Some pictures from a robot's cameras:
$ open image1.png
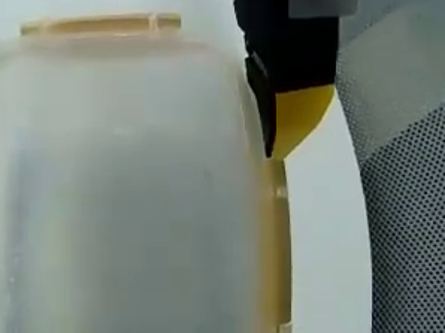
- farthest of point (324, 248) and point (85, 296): point (324, 248)
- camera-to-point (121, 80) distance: 15.7 centimeters
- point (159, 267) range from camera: 13.3 centimeters
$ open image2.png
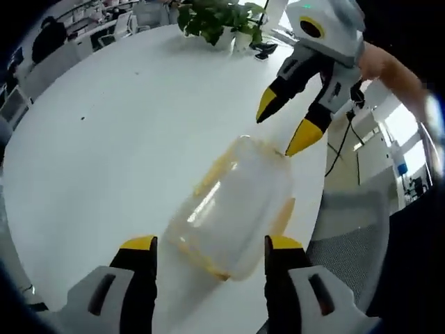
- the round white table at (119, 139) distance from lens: 24.1 centimeters
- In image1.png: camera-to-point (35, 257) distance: 11.8 centimeters
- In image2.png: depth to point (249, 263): 19.6 centimeters
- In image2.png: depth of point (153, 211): 20.4 centimeters
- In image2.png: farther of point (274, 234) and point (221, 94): point (221, 94)
